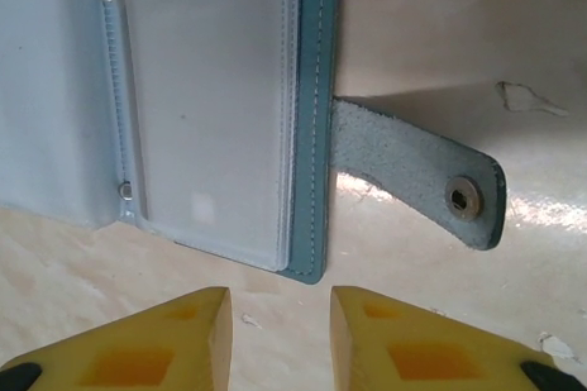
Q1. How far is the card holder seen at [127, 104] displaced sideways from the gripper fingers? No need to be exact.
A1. Left: 50 mm.

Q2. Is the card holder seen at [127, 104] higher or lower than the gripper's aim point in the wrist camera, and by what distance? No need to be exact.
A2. Up: 7 mm.

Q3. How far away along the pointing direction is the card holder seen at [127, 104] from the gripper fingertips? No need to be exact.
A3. 80 mm.

